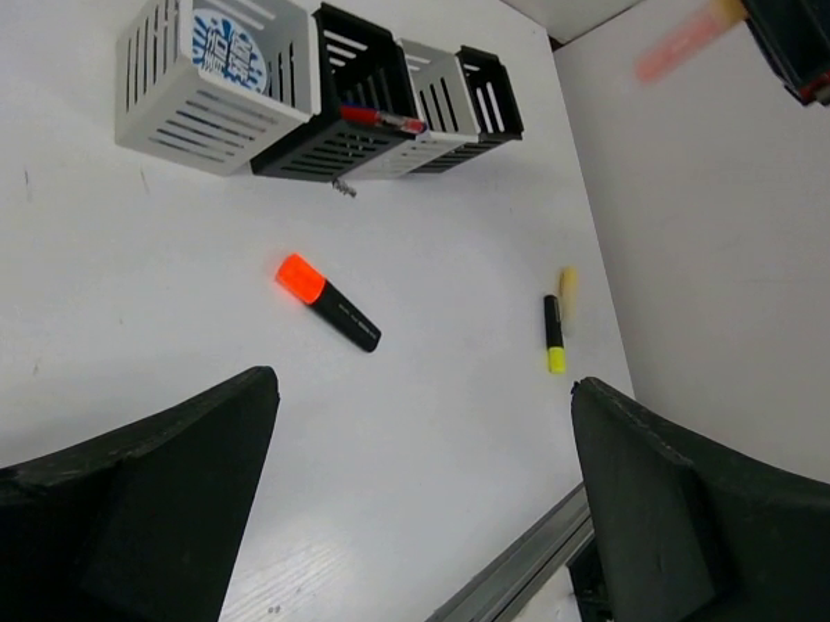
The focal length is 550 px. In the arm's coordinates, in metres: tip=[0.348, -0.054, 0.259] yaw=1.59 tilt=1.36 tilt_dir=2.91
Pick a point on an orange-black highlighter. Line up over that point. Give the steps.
Orange-black highlighter: at (297, 276)
Spot straight below the gripper: (101, 452)
Offset right in the picture ~ 0.101 m
Offset up in the picture ~ 0.139 m
Picture right, in the arm's axes = (cos(yaw), sin(yaw)) = (cos(1.59), sin(1.59)) = (-0.019, 1.000)
Picture up, in the arm's axes = (-sin(yaw), cos(yaw)) = (-1.000, -0.019)
Move = offset right * picture right + offset up * picture up = 0.101 * (-0.019, 1.000) + 0.139 * (-1.000, -0.019) = (-0.141, 0.098) m
New position = tip + move = (0.348, -0.054) + (-0.141, 0.098) = (0.207, 0.044) m
Distance to move = sqrt((-0.141)**2 + 0.098**2) = 0.172 m
Lined up before moving (within 0.02 m)? 0.172 >= 0.02, so no
